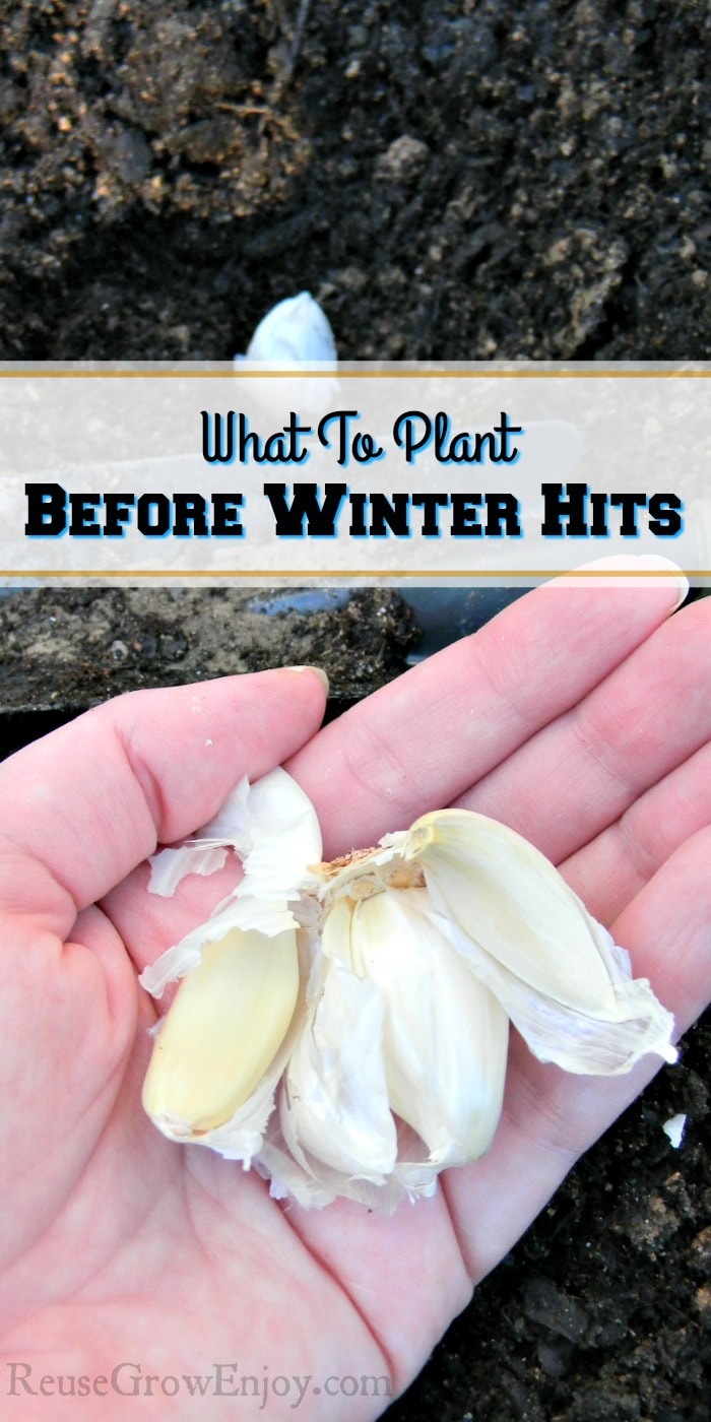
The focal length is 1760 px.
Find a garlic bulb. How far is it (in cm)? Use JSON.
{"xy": [376, 995], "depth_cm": 25.0}
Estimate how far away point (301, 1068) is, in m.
0.254
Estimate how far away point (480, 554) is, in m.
0.321
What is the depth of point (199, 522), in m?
0.328
